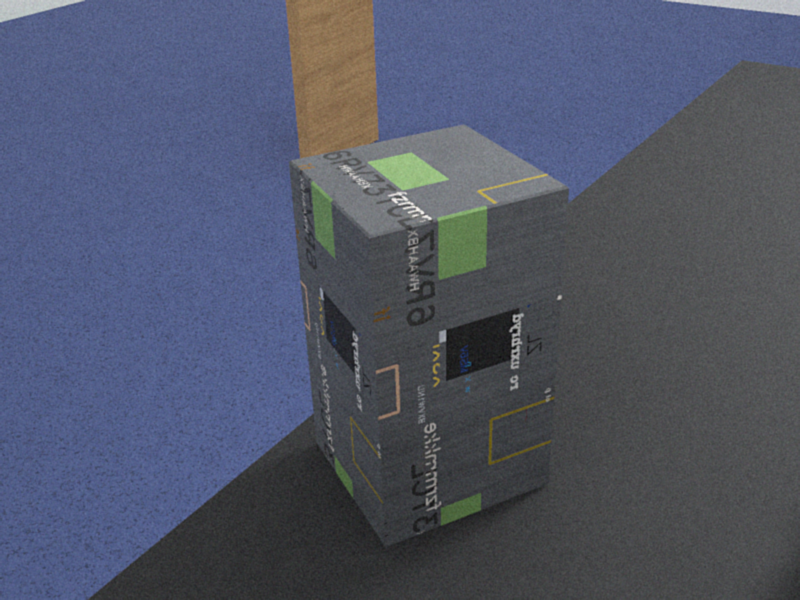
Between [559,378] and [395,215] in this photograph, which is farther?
[559,378]

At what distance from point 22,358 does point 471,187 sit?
6.132 feet

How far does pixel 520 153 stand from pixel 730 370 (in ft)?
8.21

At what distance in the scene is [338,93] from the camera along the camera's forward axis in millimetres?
2778

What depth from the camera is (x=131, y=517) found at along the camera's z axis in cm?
154.8

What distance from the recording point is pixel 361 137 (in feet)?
9.64

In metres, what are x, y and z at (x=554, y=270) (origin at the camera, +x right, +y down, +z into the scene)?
(0.055, -0.011, 0.326)

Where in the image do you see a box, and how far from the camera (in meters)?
(431, 322), 0.311 meters

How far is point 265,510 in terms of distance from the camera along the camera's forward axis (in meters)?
0.37

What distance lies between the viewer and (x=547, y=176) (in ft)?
1.04

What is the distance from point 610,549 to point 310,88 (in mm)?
2445

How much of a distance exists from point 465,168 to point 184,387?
5.322ft

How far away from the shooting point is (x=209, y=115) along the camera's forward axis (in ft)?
10.77

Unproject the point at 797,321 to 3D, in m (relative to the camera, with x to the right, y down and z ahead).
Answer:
(0.210, 0.011, 0.482)

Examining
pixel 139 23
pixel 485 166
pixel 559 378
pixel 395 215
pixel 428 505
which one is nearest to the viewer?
pixel 395 215

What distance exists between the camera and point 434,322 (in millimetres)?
311

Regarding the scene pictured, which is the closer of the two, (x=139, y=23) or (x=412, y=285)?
(x=412, y=285)

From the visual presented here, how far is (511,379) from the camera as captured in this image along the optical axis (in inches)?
13.44
